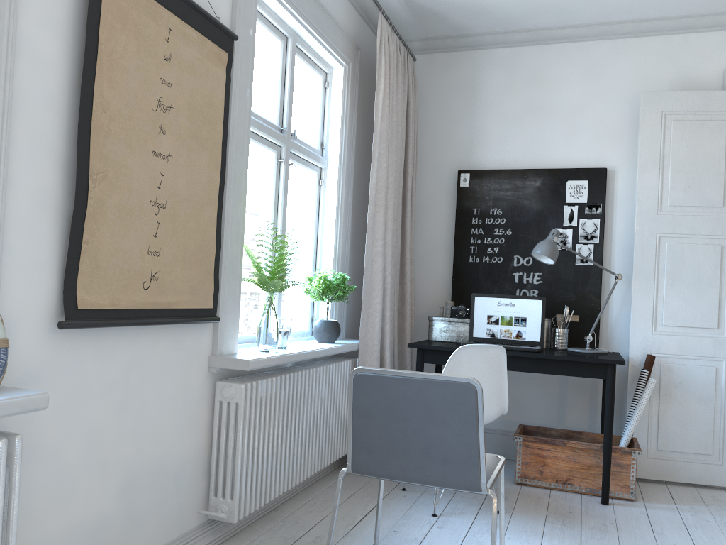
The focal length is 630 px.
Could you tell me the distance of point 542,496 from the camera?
3.37 m

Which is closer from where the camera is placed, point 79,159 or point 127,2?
point 79,159

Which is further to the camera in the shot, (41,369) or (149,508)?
(149,508)

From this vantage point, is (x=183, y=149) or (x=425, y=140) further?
(x=425, y=140)

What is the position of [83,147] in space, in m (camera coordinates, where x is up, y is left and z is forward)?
(0.38, 0.79, 1.76)

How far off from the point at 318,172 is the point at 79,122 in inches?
78.1

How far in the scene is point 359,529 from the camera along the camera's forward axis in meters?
2.75

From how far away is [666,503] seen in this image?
336 cm

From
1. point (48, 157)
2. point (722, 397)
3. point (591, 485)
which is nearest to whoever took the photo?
point (48, 157)

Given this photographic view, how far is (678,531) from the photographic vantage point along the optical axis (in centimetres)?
293

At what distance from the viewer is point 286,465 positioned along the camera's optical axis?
9.38 feet

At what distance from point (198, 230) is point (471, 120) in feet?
8.51

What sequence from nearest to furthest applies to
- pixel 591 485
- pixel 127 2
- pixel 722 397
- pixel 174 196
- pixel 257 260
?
pixel 127 2 < pixel 174 196 < pixel 257 260 < pixel 591 485 < pixel 722 397

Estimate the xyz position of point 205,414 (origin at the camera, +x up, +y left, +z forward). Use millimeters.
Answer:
(-512, 619, 2477)

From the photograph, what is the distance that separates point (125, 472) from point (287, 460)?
0.94 meters

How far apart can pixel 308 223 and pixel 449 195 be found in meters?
1.21

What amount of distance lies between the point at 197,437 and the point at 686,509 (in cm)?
255

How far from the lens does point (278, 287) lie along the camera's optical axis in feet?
9.08

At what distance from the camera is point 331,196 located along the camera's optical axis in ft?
12.1

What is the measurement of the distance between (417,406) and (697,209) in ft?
8.81

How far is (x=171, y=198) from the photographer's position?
7.03 feet

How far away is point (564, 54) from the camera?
4.13m

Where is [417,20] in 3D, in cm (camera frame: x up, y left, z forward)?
(171, -36, 408)
